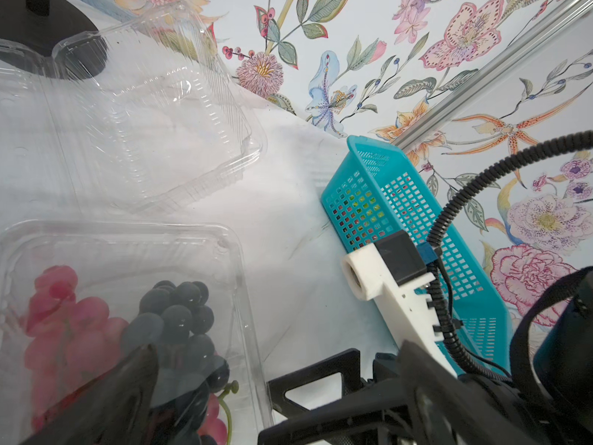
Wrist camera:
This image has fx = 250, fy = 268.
farthest of pixel (99, 177) and pixel (13, 276): pixel (99, 177)
farthest of pixel (371, 50) and pixel (358, 182): pixel (371, 50)
farthest of pixel (108, 129) and pixel (555, 385): pixel (108, 129)
estimated 3D distance, pixel (13, 276) to pixel (99, 177) (mm): 92
pixel (108, 17) observed depth (mm): 300
measured distance pixel (108, 129) to pixel (555, 385) (mm): 365
